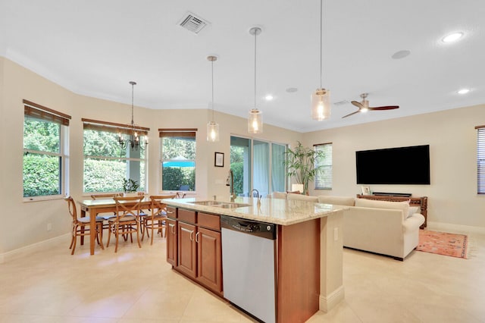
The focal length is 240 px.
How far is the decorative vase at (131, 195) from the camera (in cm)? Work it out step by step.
Edges: (123, 195), (137, 194)
True size: about 28.7 cm
Apparent size = sqrt((137 - 123)^2 + (195 - 194)^2) = 14 px
Distance = focal length * true size / apparent size = 240 * 28.7 / 14 = 492.0 cm
